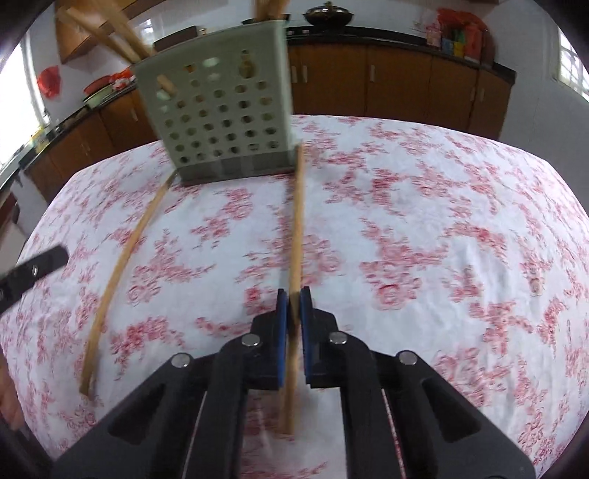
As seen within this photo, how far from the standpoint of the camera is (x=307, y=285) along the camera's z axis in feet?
0.428

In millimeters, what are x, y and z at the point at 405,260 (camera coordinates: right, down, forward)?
(73, 13, 134)

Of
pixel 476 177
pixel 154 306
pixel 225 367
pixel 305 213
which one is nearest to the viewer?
pixel 225 367

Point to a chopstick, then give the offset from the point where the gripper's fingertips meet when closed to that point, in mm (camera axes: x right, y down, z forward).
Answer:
(296, 228), offset (1, -44, 24)

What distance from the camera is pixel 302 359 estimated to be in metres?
0.104

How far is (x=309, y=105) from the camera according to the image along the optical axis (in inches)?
44.12

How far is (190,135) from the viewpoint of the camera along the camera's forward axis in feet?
0.553

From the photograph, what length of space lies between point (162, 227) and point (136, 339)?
3.91 inches

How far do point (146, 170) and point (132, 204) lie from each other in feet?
0.242

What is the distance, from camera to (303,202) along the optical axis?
175 mm

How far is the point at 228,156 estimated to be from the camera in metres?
0.190

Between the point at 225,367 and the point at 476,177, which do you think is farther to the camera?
the point at 476,177

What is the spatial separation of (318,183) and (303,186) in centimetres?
1.4

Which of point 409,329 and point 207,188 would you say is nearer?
point 409,329

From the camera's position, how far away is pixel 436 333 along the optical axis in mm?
101

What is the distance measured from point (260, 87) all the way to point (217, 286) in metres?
0.145

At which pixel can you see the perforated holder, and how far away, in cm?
(217, 122), 16.1 cm

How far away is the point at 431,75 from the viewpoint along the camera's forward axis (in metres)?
0.852

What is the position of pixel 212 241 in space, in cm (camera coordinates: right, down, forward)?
(-5.9, 0.1, 15.8)
